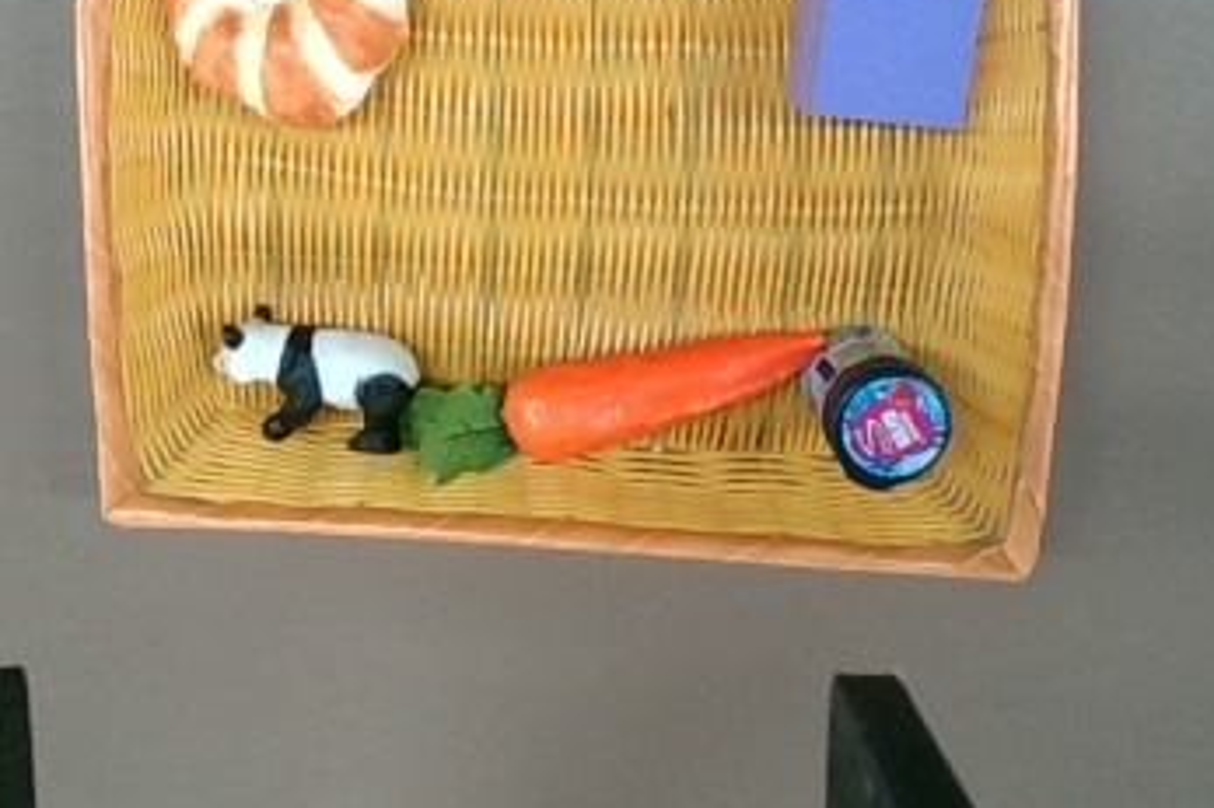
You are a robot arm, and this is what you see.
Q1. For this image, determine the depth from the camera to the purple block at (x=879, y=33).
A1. 52.9 centimeters

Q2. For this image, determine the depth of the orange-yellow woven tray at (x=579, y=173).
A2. 60.3 centimeters

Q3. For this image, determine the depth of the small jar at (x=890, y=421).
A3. 52.5 centimeters

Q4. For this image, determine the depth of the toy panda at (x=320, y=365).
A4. 59.3 centimeters

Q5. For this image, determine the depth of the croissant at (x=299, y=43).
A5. 55.6 centimeters

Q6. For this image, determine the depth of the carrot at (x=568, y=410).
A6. 58.8 centimeters

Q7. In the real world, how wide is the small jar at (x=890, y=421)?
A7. 4.6 centimeters

